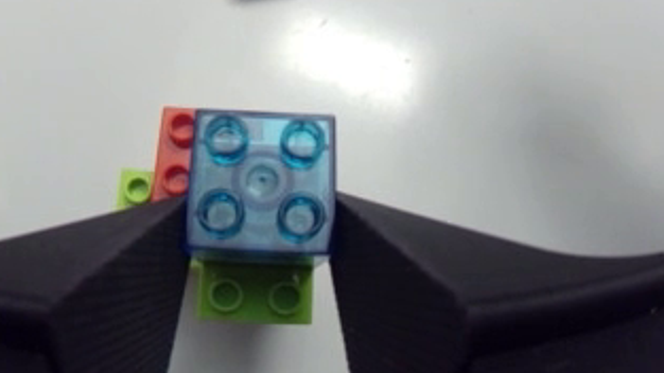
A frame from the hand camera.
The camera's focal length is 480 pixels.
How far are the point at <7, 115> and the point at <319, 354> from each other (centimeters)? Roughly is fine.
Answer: about 17 centimeters
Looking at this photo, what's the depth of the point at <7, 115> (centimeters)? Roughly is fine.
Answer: about 18 centimeters
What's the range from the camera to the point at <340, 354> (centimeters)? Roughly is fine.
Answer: about 18 centimeters
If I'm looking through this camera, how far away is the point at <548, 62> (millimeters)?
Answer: about 236 millimeters
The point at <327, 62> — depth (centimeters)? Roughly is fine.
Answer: about 22 centimeters
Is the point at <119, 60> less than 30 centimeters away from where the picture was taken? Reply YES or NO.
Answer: YES
